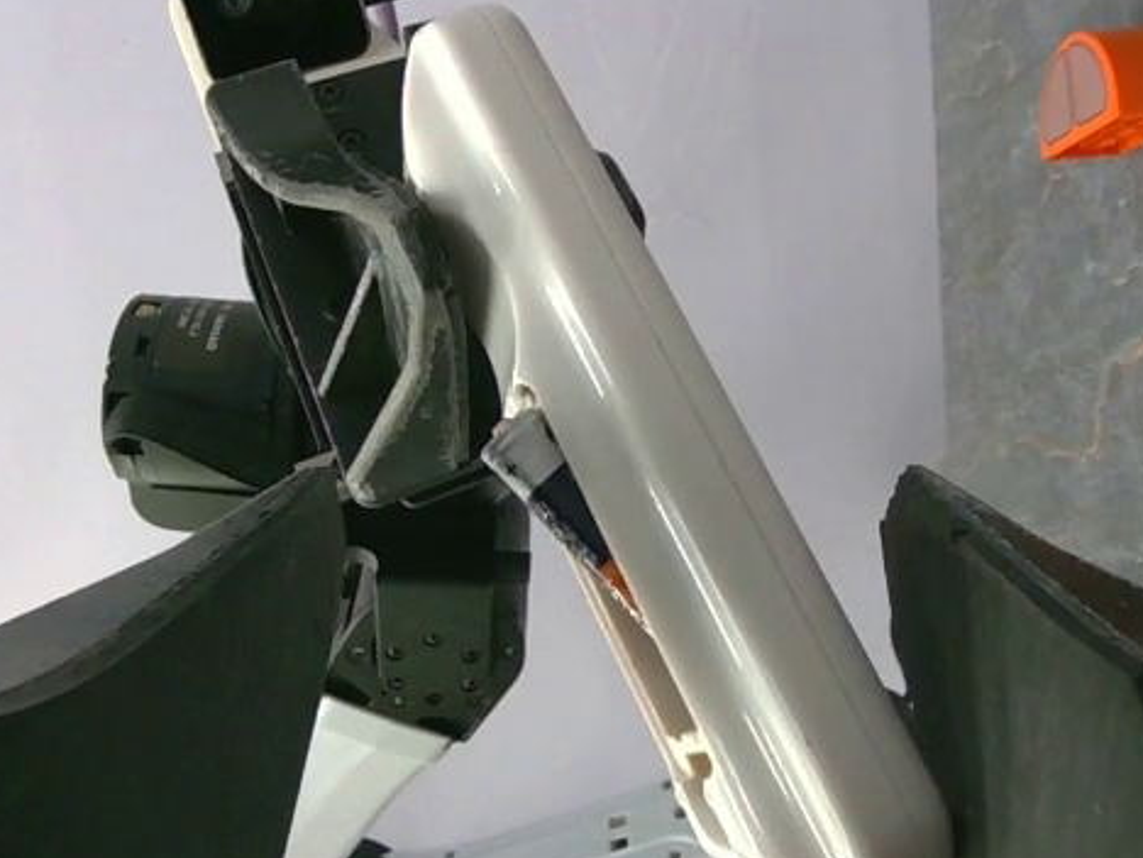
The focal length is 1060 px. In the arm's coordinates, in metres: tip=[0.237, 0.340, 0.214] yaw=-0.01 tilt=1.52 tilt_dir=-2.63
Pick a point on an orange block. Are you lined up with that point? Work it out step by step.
Orange block: at (1122, 94)
Where the gripper would land, going straight down: right of the image
Error right in the image: about -0.128 m
Error up in the image: about -0.177 m
Image right, in the arm's axes = (cos(yaw), sin(yaw)) = (cos(-0.01), sin(-0.01)) = (1.000, -0.010)
Image up, in the arm's axes = (-sin(yaw), cos(yaw)) = (0.010, 1.000)
Move = error right * image right + error up * image up = -0.128 * (1.000, -0.010) + (-0.177) * (0.010, 1.000) = (-0.130, -0.176) m
New position = tip + move = (0.237, 0.340) + (-0.130, -0.176) = (0.107, 0.164) m
Distance to move = sqrt((-0.130)^2 + (-0.176)^2) = 0.219 m
Lined up (within 0.02 m)? 0.219 >= 0.02, so no
